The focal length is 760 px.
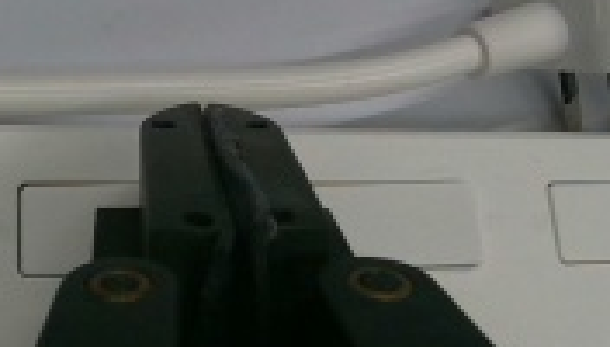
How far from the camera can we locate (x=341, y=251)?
0.266 ft

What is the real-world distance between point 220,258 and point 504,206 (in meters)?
0.069

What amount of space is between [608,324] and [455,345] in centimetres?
7.7

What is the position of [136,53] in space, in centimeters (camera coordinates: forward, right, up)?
(14.6, -3.3, 2.4)

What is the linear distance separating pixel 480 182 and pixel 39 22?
0.282 ft

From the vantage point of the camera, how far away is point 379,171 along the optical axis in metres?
0.128

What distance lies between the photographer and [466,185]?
0.133 metres

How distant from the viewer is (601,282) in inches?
5.44

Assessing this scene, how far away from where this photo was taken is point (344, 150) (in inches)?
5.01

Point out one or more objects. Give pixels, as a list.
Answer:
- strip (490, 320)

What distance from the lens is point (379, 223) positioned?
126 millimetres

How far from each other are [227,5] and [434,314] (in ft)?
0.326

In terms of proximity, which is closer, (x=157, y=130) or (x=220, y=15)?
(x=157, y=130)

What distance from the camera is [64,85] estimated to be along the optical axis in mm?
123

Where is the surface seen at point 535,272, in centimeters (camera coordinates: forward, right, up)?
(13.4, 3.7, -1.6)

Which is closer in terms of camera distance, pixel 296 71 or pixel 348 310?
pixel 348 310

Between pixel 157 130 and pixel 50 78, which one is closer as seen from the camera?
pixel 157 130

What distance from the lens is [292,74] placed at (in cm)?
13.5
